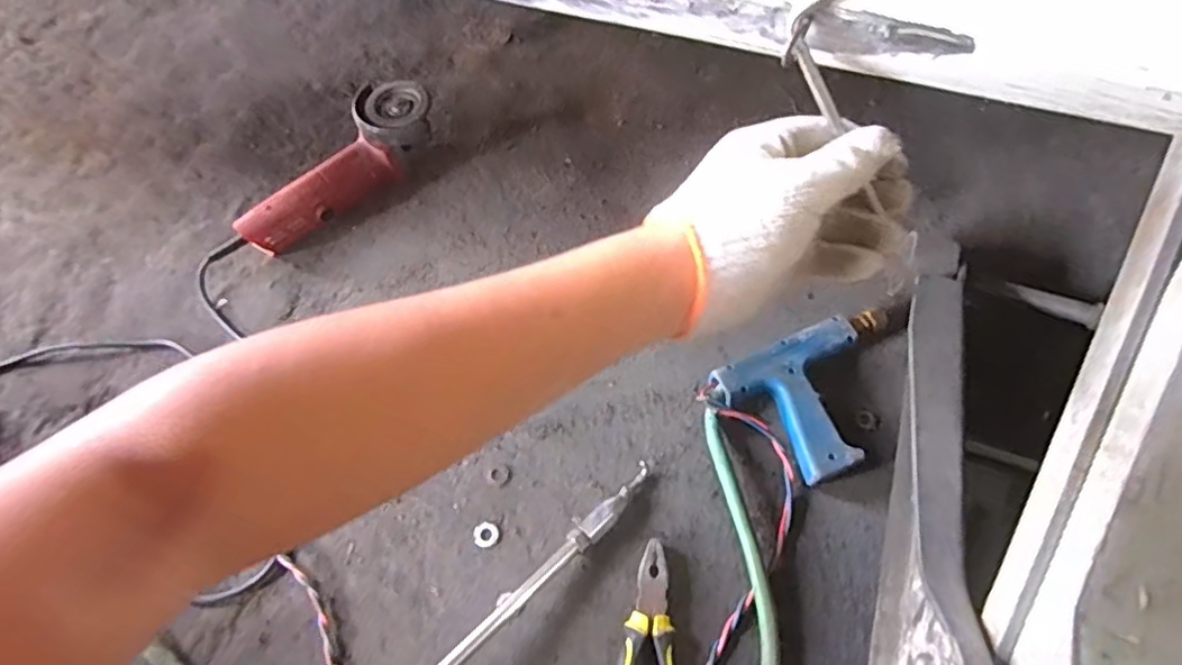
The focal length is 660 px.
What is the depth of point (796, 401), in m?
0.701
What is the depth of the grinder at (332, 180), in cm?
82.8
